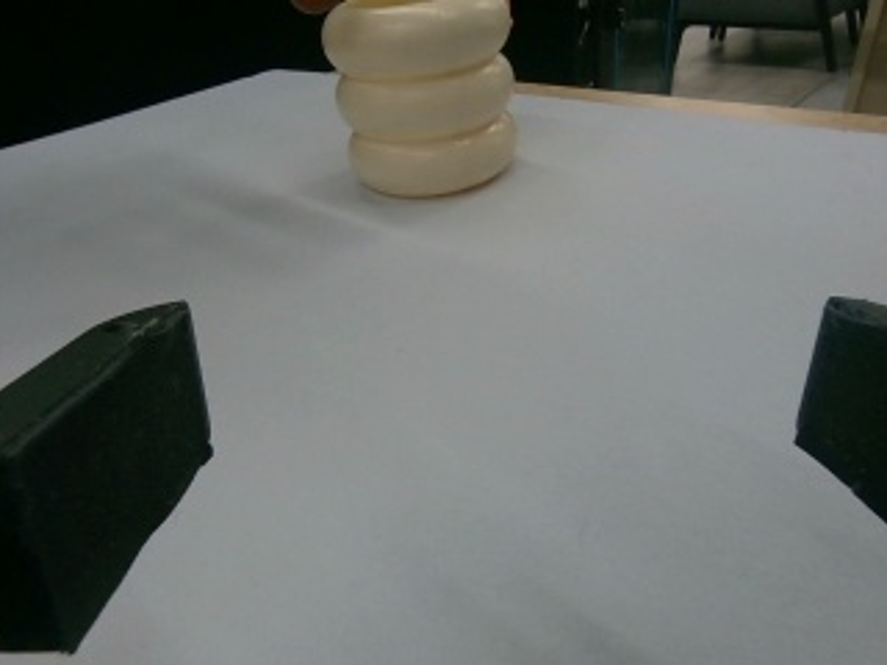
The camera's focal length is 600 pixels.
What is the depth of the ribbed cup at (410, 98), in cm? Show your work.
True size ~ 9.5 cm
Endpoints: (336, 98), (508, 98)
Apparent size = 508 - 336 = 172 px
Depth = focal length * true size / apparent size = 600 * 9.5 / 172 = 33.1 cm
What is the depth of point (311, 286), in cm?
28.1
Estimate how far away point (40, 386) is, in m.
0.07
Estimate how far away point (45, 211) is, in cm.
40.3
